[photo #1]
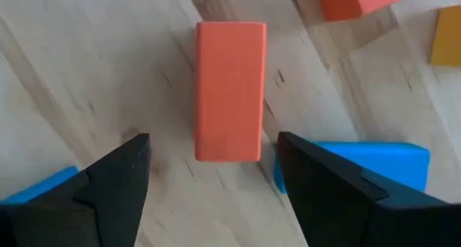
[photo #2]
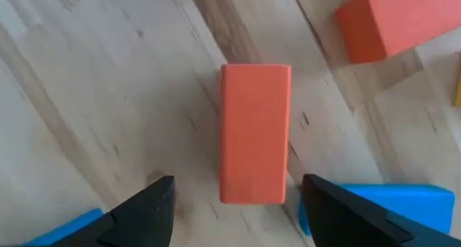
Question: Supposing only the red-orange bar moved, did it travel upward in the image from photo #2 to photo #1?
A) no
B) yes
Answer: B

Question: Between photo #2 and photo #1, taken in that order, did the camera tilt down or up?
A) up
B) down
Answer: B

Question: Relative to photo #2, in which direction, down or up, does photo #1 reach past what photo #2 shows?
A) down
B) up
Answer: A

